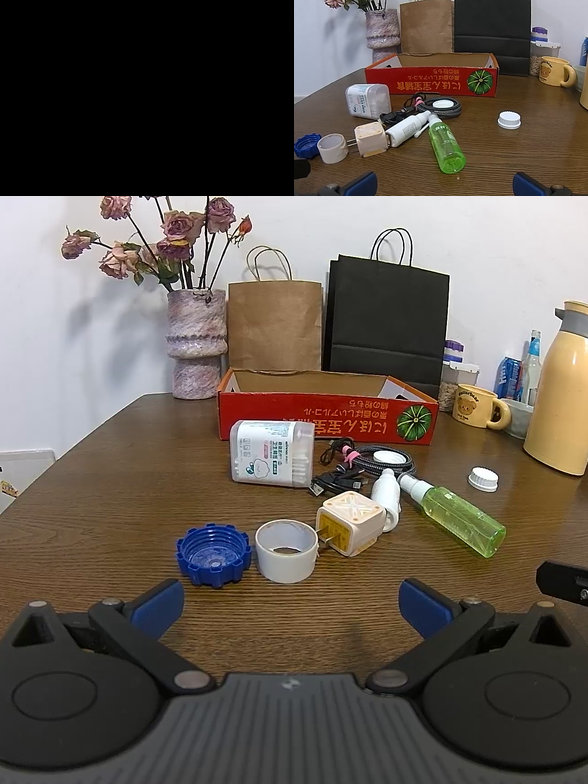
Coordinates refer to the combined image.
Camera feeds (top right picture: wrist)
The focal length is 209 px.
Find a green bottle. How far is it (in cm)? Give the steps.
Position in the image: (446, 147)
Opposite edges: (433, 149), (454, 137)
Span in the image = sqrt((454 - 433)^2 + (149 - 137)^2) = 24 px
Physical span: about 3.1 cm
Depth = focal length * physical span / span in the image = 209 * 3.1 / 24 = 27.0 cm
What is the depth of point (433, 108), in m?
0.39
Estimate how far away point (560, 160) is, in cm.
26.4
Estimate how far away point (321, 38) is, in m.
0.86
